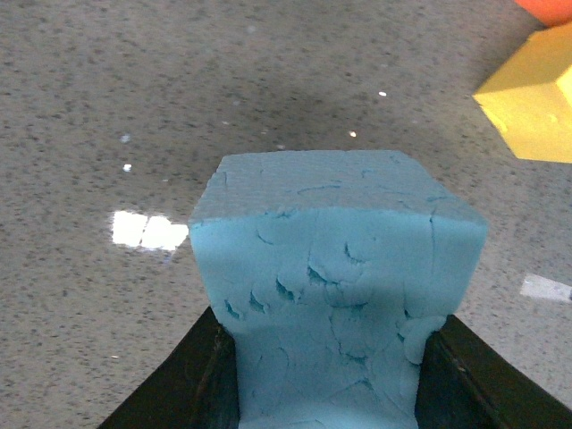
Operator: From where this photo was taken, how far away is pixel (279, 60)?
Robot: approx. 8.4 inches
Operator: How far do you reckon pixel (554, 264) is from pixel (349, 87)?
Robot: approx. 8.4 inches
Operator: Pixel (399, 260) — depth?
Robot: approx. 2.7 inches
Operator: Tell me the distance from the viewpoint to pixel (349, 87).
Robot: approx. 8.7 inches
Operator: How far is it from pixel (289, 114) over to pixel (279, 60)?
Robot: approx. 1.3 inches
